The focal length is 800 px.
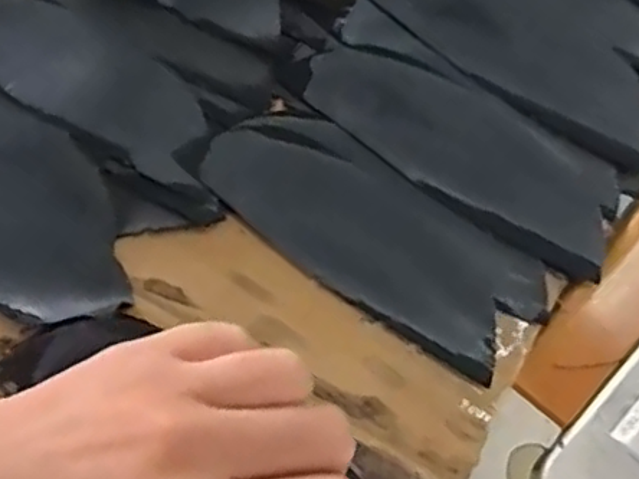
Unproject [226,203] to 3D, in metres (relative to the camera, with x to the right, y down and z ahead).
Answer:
(-0.037, -0.014, 0.318)

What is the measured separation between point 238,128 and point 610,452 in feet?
0.630

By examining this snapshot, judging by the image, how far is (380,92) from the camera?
338 millimetres

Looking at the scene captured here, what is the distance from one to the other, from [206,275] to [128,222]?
37 millimetres

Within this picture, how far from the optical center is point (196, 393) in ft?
0.672

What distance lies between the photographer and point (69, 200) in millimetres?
313

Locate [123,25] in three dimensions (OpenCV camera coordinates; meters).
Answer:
(-0.083, -0.090, 0.339)

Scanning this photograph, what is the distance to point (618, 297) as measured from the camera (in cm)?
32.1

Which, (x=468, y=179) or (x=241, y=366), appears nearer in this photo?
(x=241, y=366)

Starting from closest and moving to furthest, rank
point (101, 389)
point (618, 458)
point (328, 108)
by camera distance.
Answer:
point (101, 389)
point (618, 458)
point (328, 108)

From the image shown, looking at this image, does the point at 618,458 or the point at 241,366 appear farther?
the point at 618,458

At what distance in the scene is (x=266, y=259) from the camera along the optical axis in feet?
1.039

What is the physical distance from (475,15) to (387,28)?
38mm

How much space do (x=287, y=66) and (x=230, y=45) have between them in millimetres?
25

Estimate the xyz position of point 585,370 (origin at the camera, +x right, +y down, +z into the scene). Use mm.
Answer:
(102, 51, 315)

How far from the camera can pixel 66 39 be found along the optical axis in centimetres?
33.6

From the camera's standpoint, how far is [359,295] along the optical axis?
31.4 cm

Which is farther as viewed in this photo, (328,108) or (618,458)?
(328,108)

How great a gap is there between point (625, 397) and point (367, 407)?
0.097m

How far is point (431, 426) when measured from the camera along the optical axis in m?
0.299

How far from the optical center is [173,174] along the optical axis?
31.7 centimetres

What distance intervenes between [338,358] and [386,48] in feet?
0.443

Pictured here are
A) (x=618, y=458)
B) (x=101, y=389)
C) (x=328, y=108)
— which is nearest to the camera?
(x=101, y=389)
